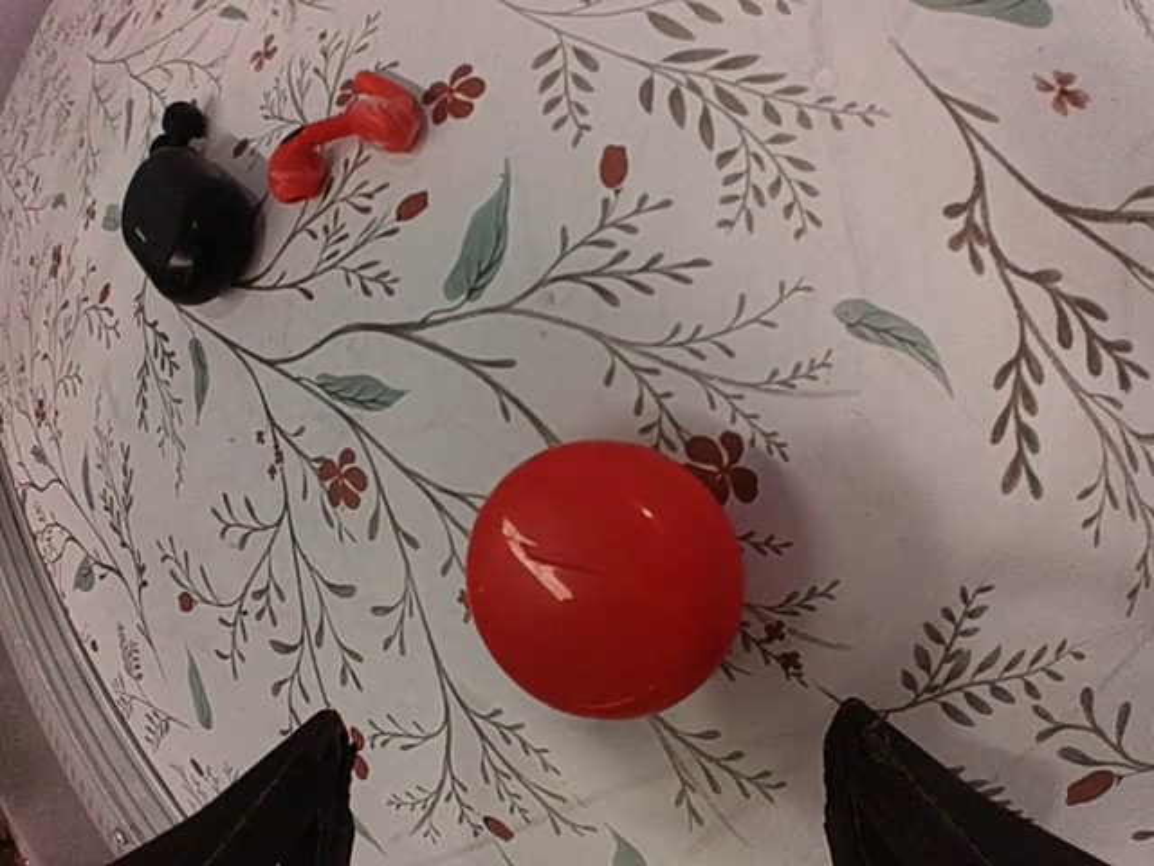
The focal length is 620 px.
Q1. Estimate, in the real 3D scene, the distance from the red disc at (606,578) to the red earbud at (383,112). In mm, please. Just the number.
A1. 109

Q2. Given the red earbud and the red disc, return the one farther from the camera.
A2. red earbud

Q3. how wide would u say the red disc is
In mm, please. Just the number.
A3. 46

